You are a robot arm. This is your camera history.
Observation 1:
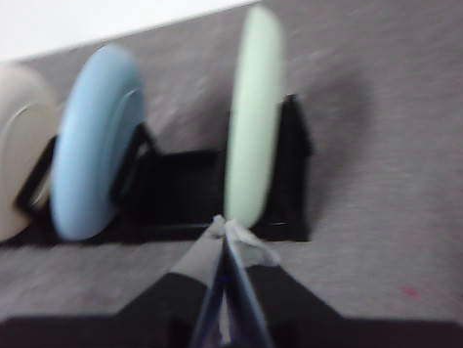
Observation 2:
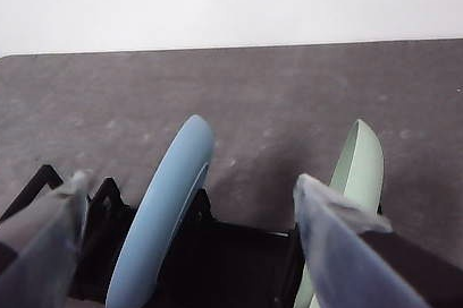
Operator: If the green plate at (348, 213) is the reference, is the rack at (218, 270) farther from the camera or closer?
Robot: Farther.
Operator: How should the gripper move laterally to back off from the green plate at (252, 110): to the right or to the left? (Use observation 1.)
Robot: Left.
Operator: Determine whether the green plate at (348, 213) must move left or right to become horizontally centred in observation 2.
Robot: Left.
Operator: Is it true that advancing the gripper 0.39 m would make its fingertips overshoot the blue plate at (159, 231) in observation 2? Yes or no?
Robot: Yes.
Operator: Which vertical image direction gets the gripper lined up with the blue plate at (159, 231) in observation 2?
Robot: Down.
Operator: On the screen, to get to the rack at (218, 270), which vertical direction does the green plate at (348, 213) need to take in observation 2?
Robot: Down.
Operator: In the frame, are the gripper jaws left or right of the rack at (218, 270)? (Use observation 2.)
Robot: Left.
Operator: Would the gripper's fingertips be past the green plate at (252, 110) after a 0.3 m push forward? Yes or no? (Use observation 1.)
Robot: Yes.
